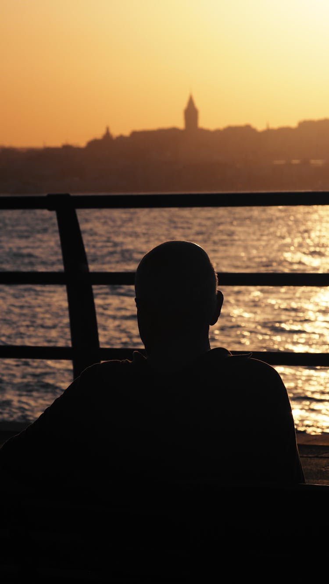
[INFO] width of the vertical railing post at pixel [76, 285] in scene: 8 centimeters.
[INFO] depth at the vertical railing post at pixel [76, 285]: 427 centimeters.
